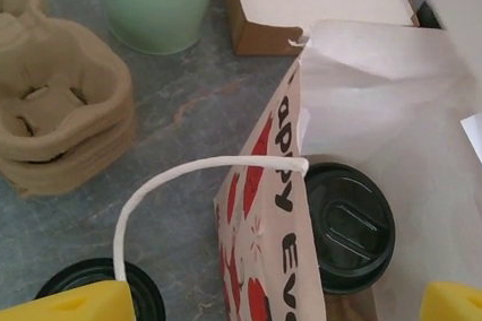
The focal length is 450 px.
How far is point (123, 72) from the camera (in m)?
0.326
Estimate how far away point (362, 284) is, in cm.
28.9
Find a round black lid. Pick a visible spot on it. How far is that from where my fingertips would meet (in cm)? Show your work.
Where the fingertips would meet: at (276, 302), depth ~ 9.4 cm
Round black lid: at (350, 225), depth ~ 29.4 cm
Ahead = object depth - fingertip depth = 29.4 - 9.4 = 20.0 cm
Right of the fingertips ~ 5.1 cm
Down from the fingertips ~ 2.3 cm
Total distance = sqrt(ahead**2 + right**2 + down**2) = sqrt(20.0**2 + 5.1**2 + 2.3**2) = 20.8 cm
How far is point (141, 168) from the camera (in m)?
0.413
